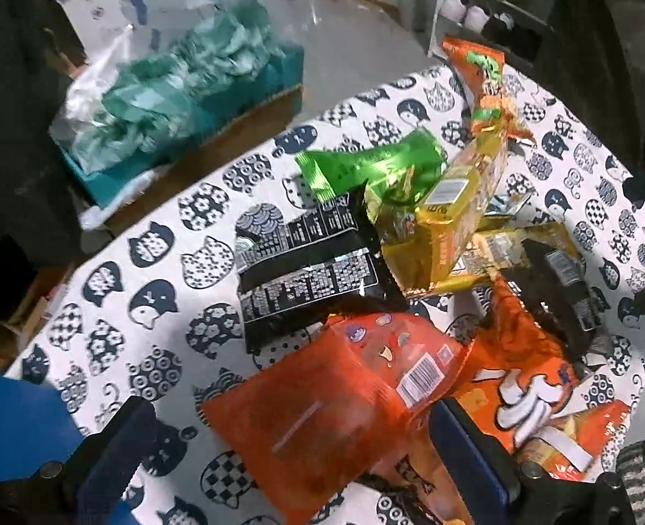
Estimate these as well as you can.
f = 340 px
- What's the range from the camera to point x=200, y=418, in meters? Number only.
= 0.19
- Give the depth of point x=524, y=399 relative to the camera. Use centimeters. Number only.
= 13
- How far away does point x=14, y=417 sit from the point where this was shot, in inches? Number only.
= 5
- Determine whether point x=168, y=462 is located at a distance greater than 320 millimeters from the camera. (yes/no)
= No.
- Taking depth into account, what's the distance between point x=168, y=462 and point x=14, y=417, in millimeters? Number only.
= 109
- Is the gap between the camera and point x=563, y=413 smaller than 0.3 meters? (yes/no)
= Yes.
